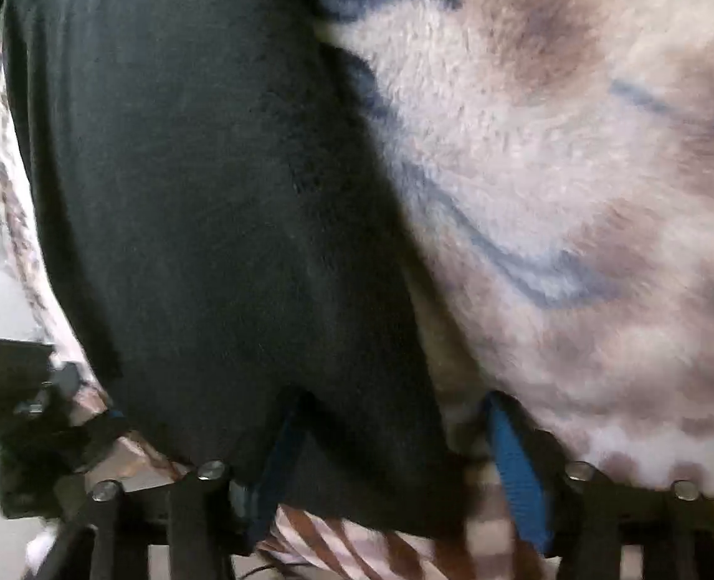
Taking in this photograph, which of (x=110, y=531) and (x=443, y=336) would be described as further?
(x=443, y=336)

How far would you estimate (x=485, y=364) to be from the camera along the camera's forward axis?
4.16 inches

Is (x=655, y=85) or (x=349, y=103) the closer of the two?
(x=655, y=85)

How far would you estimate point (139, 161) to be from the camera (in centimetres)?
11.8

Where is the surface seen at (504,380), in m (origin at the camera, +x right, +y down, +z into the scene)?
(0.043, 0.026, 0.105)

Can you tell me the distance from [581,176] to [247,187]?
0.081m

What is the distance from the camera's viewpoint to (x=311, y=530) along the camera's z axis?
0.171 m

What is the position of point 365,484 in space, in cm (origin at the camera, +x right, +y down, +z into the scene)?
(0.2, 6.8, 12.3)

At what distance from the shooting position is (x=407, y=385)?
103 mm

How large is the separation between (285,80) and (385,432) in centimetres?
9.8

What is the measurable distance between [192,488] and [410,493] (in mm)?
73

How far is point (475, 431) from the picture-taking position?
0.117m

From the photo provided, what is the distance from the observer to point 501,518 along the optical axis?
112 millimetres

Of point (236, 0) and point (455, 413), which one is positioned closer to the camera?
point (236, 0)

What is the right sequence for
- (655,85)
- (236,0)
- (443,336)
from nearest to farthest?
(655,85) → (236,0) → (443,336)

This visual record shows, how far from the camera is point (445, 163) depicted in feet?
0.277

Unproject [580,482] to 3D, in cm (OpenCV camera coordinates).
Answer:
(4.8, 4.1, 6.5)

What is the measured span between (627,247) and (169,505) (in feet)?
0.371

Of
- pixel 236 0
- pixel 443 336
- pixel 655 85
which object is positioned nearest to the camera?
pixel 655 85

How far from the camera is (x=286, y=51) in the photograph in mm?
79

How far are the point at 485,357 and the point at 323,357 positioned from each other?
4.6 cm

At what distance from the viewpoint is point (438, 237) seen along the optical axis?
0.096 meters

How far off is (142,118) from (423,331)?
11.8 cm
